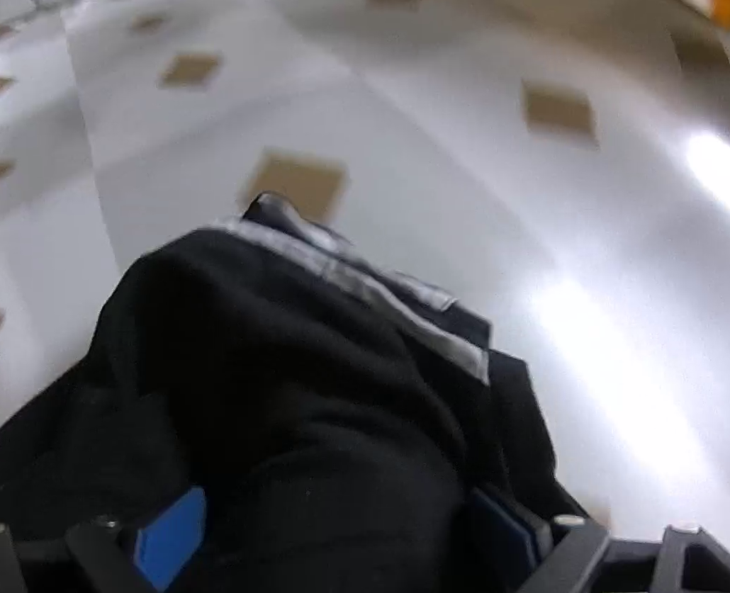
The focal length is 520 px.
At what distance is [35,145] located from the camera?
1.133ft

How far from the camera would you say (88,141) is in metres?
0.33

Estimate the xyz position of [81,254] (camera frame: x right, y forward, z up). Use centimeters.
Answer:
(-13.2, 22.3, 2.3)

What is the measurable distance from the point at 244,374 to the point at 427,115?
0.22 m

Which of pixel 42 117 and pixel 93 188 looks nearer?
pixel 93 188

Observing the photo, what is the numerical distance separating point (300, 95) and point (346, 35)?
0.345ft

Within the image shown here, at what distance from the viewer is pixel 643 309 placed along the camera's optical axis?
216 millimetres

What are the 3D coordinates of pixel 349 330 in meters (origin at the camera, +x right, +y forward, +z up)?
(-0.004, 0.149, -0.010)

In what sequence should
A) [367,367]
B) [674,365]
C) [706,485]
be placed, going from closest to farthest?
1. [367,367]
2. [706,485]
3. [674,365]

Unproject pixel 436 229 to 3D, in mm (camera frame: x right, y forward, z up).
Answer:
(33, 238, 31)

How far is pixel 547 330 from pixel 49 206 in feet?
0.88

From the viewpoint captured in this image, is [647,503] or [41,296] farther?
[41,296]

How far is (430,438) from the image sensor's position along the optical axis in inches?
5.45

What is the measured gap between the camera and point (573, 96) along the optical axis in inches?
12.75

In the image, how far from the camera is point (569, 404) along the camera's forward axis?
0.602 ft

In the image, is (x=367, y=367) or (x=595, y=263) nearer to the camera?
(x=367, y=367)

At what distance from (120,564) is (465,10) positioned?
1.534ft

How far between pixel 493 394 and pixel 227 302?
0.08 meters

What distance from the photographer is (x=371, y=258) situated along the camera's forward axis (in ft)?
0.73

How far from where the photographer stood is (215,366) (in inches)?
5.69

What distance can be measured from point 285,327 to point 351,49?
296mm

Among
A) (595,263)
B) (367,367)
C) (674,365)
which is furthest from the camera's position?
(595,263)

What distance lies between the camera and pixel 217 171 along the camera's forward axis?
264 millimetres
